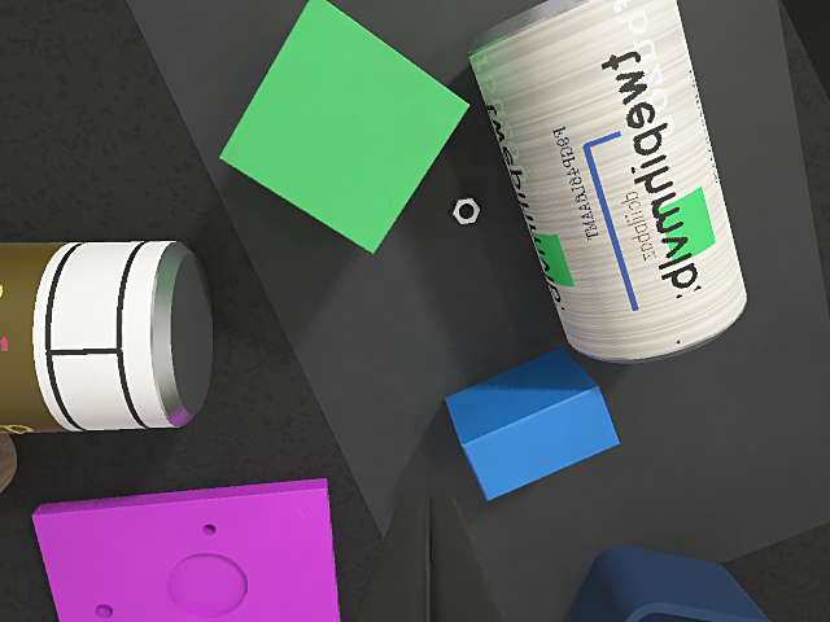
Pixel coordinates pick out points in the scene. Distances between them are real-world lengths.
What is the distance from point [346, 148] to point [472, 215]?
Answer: ~7.6 centimetres
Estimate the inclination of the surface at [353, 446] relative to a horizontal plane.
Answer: ~0 degrees
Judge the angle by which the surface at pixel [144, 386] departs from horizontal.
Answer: ~12 degrees
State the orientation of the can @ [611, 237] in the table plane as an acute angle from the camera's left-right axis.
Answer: ~68 degrees
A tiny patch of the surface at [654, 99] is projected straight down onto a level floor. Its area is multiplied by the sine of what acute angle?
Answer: ~77 degrees
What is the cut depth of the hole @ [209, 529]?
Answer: ~0.6 centimetres
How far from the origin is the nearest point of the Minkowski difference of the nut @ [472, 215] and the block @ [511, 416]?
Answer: ~6.9 centimetres
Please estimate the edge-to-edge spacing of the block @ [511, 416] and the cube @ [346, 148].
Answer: ~8.4 centimetres
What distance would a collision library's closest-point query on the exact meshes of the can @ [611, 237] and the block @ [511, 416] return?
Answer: ~1.0 centimetres
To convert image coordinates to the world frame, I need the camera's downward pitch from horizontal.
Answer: ~72 degrees
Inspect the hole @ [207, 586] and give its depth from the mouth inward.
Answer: ~0.4 centimetres
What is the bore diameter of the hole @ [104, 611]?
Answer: ~0.8 centimetres
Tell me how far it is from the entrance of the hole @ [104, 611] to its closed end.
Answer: ~0.5 centimetres
